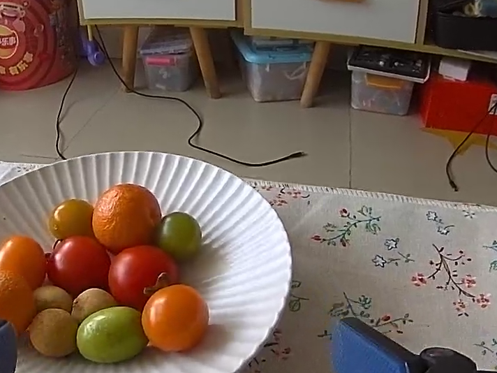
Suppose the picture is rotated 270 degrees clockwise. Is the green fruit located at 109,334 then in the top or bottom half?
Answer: Bottom.
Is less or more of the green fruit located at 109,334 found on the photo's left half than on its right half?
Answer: More.
